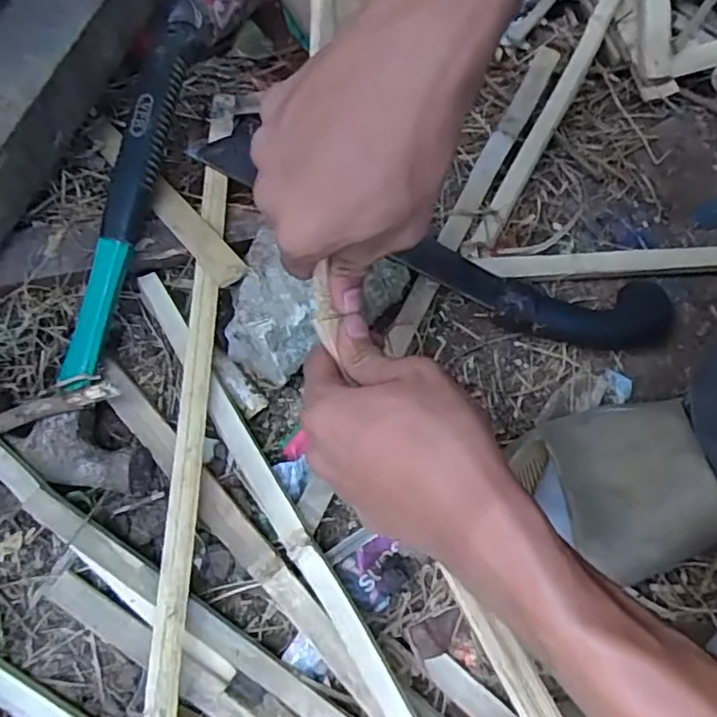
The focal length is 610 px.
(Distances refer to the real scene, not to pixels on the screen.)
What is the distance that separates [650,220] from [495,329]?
18.2cm

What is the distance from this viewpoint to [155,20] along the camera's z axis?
0.49m

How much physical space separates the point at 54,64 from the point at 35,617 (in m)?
0.35

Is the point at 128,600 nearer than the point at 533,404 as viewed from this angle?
Yes

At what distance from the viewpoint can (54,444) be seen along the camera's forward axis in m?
0.39

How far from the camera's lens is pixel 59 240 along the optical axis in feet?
1.41

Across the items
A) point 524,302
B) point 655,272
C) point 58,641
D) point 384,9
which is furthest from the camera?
point 655,272

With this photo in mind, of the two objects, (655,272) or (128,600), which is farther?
(655,272)

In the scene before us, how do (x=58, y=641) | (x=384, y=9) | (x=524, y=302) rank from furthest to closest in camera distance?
(x=524, y=302)
(x=58, y=641)
(x=384, y=9)

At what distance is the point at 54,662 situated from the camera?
0.37m

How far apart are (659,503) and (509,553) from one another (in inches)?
7.65

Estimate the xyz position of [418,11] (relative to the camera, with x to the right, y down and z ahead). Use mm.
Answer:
(22, -127, 225)

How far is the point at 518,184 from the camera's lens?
50.9cm

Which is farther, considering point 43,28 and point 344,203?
point 43,28

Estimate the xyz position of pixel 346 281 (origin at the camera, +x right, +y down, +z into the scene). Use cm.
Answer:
(-0.6, -3.9, 31.0)

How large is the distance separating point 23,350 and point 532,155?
42.7 centimetres

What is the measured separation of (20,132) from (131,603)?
30.6 centimetres

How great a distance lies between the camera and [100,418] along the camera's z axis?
0.42 metres

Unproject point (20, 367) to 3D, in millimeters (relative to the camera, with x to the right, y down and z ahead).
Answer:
(-236, 7, 425)

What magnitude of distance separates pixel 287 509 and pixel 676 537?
0.767 ft

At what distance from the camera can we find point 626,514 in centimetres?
36.7

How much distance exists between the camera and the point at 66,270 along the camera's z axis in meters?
0.42

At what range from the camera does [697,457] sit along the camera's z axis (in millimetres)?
368
